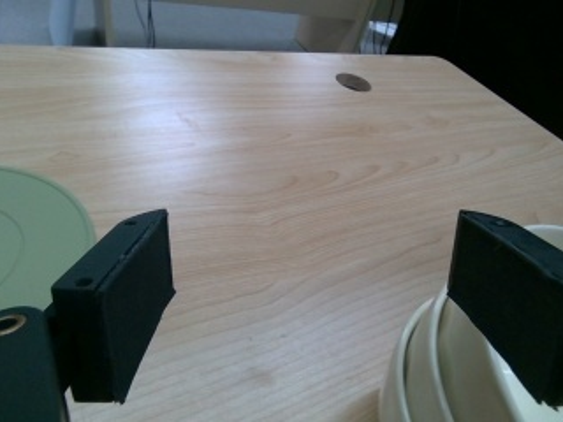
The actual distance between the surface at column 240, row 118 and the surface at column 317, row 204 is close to 5.1 inches.
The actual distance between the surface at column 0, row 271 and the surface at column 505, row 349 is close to 9.4 inches.
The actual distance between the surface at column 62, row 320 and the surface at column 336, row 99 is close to 17.1 inches.
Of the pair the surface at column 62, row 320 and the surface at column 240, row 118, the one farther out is the surface at column 240, row 118.
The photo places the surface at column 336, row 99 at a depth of 17.9 inches.
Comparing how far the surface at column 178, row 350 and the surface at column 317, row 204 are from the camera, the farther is the surface at column 317, row 204.
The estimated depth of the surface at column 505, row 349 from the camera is 3.0 inches.
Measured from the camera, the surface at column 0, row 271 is 8.1 inches away.
